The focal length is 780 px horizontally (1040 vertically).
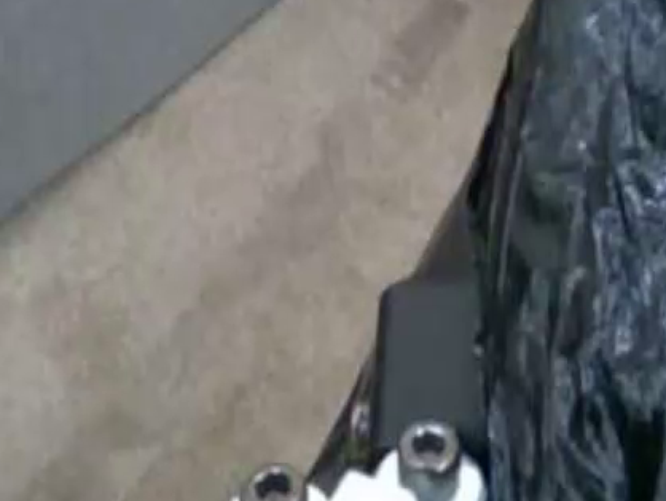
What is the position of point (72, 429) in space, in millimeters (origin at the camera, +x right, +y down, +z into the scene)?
(-166, 87, 527)

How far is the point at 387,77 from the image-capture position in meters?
0.84

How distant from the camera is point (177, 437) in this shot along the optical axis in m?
0.54

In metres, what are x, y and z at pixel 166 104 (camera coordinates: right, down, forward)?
(-0.147, -0.098, 0.729)

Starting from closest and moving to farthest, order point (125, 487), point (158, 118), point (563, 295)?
1. point (563, 295)
2. point (125, 487)
3. point (158, 118)

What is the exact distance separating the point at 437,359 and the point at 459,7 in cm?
89.2

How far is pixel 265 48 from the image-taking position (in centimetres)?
81.3

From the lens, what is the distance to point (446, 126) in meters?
0.81

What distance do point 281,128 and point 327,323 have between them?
0.19m

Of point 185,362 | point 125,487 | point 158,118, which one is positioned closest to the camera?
point 125,487

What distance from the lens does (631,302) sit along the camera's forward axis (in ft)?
0.31

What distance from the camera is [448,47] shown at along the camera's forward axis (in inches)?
35.41

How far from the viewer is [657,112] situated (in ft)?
0.33

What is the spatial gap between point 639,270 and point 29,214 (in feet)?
1.93

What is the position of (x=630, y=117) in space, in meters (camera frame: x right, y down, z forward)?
(0.040, -0.013, 0.101)

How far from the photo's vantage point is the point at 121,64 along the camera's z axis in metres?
0.66

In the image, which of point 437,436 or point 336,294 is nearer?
point 437,436

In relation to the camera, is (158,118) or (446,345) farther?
(158,118)

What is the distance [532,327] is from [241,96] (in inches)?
26.81

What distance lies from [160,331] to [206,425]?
2.80 inches

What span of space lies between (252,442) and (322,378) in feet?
0.23

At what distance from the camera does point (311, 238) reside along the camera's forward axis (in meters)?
0.67

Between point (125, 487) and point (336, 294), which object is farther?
point (336, 294)
